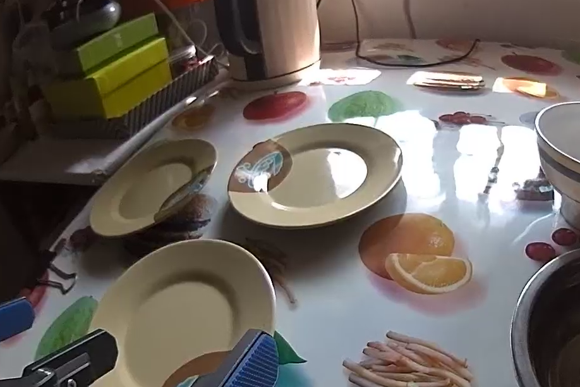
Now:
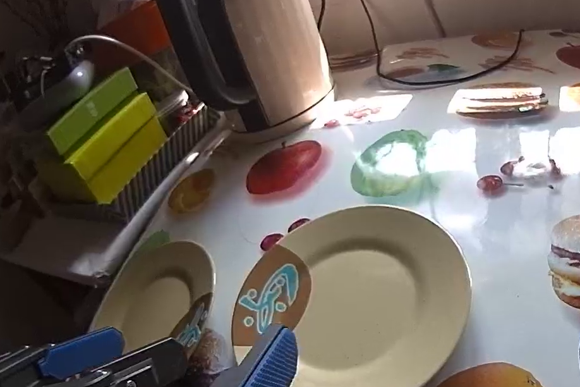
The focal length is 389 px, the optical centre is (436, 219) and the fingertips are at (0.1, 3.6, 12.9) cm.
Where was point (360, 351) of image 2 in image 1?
[319, 199]
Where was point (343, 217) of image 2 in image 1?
[320, 128]
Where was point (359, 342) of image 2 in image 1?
[319, 194]
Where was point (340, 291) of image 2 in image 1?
[312, 168]
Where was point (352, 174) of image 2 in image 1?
[328, 113]
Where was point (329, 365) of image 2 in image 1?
[296, 205]
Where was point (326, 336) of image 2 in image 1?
[298, 191]
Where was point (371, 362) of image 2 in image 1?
[328, 204]
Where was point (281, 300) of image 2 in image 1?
[268, 171]
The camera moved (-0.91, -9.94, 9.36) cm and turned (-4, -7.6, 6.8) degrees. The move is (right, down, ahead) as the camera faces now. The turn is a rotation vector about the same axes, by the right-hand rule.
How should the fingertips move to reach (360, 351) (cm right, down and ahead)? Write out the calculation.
In image 1: (319, 199)
Lens distortion: small
Without the rotation = (319, 199) rotated by (4, 7.6, -6.8) degrees = (370, 183)
Disparity in y = 183 - 351 = -168 px
Pixels from centre = 183 - 219 = -36 px
Depth = (focal length · move down - pixels from centre · move ahead) / disparity = (389 · (-9.94) - (-36) · 9.36) / (-168) = (-3866.66 - (-336.96)) / (-168) = -3529.7 / (-168) = 21.0 cm
Right of the camera ≈ -4.3 cm
Down from the camera ≈ 7.5 cm
From the fingertips = (right, down, depth) - fingertips = (-4.3, 7.5, 21.0) - (0.1, 3.6, 12.9) = (-4.4, 3.9, 8.1) cm
Between the fingers? no
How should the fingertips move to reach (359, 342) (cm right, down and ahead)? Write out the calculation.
In image 1: (319, 194)
Lens distortion: small
Without the rotation = (319, 194) rotated by (4, 7.6, -6.8) degrees = (369, 178)
Disparity in y = 178 - 342 = -164 px
Pixels from centre = 178 - 219 = -41 px
Depth = (focal length · move down - pixels from centre · move ahead) / disparity = (389 · (-9.94) - (-41) · 9.36) / (-164) = (-3866.66 - (-383.76)) / (-164) = -3482.9 / (-164) = 21.2 cm
Right of the camera ≈ -4.4 cm
Down from the camera ≈ 7.0 cm
From the fingertips = (right, down, depth) - fingertips = (-4.4, 7.0, 21.2) - (0.1, 3.6, 12.9) = (-4.5, 3.4, 8.3) cm
Between the fingers? no
